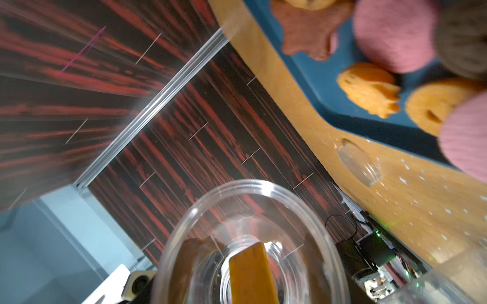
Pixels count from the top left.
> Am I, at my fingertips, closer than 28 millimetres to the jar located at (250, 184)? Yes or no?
No
